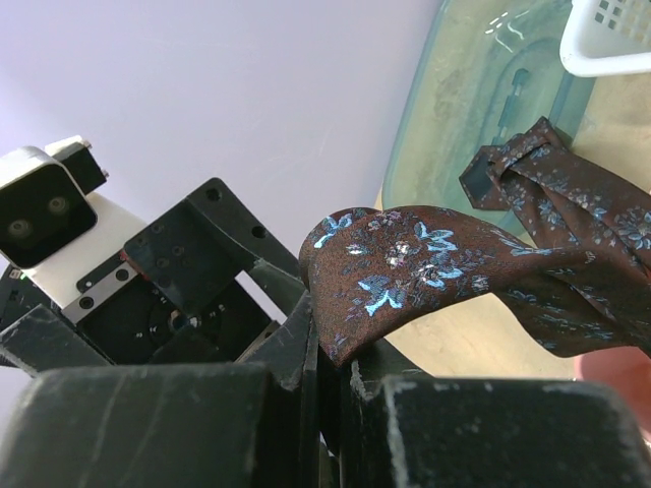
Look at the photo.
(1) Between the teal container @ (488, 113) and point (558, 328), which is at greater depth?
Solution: the teal container @ (488, 113)
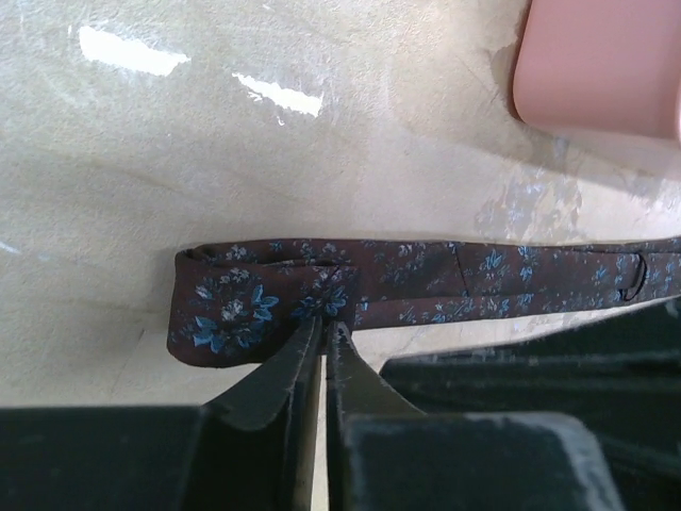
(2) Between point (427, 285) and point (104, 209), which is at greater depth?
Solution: point (427, 285)
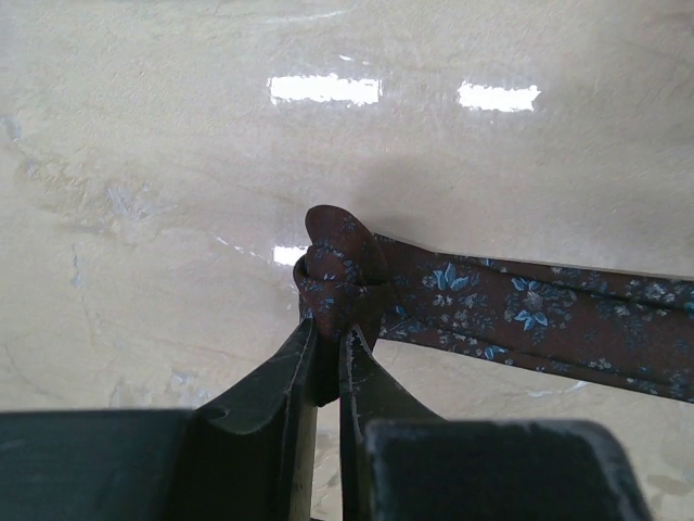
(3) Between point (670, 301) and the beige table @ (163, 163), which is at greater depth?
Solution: the beige table @ (163, 163)
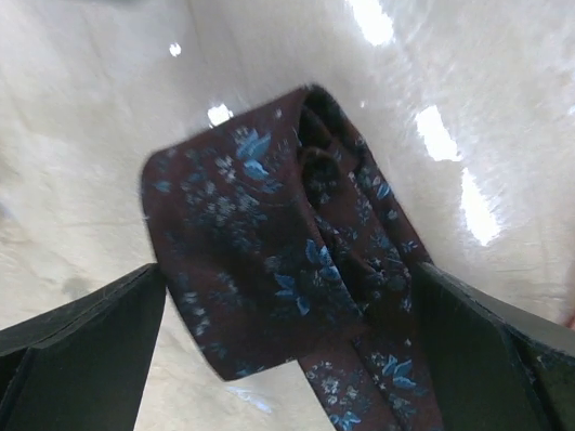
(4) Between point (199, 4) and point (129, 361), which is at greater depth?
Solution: point (199, 4)
